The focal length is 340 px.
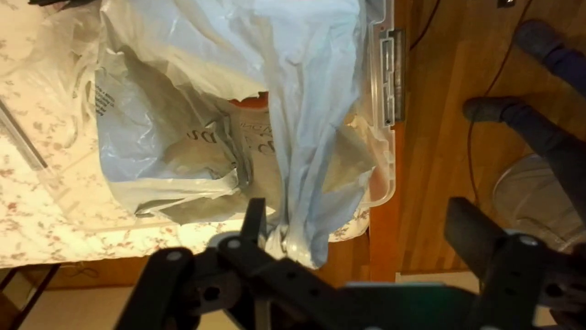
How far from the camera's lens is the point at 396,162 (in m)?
0.47

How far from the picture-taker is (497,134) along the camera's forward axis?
1.34 m

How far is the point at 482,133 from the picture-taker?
1.34 m

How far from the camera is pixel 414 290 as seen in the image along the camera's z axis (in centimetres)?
9.4

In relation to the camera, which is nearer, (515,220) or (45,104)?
(45,104)

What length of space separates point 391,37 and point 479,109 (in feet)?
3.46

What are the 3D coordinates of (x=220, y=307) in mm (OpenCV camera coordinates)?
(-25, 48, 115)

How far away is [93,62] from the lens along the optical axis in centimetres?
48.3

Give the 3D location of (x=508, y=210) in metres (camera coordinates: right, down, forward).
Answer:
(0.903, 0.183, 1.416)

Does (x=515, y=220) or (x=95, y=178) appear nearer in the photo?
(x=95, y=178)

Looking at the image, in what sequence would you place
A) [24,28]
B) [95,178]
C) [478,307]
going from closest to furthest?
[478,307]
[24,28]
[95,178]

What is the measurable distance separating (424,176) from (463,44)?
0.55m

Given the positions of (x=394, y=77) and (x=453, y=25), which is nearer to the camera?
(x=394, y=77)

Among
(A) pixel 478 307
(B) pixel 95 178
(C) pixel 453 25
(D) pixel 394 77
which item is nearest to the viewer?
(A) pixel 478 307

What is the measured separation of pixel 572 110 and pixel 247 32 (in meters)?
1.49

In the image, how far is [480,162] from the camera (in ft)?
4.66

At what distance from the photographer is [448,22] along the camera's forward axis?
3.689 feet

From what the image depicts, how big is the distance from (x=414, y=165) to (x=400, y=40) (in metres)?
1.15

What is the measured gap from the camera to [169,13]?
0.28 m

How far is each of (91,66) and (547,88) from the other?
1.44m

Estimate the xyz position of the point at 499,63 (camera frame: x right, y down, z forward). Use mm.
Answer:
(729, -371, 1197)

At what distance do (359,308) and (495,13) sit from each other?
1.33 meters

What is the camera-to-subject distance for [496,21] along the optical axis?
1.12 m
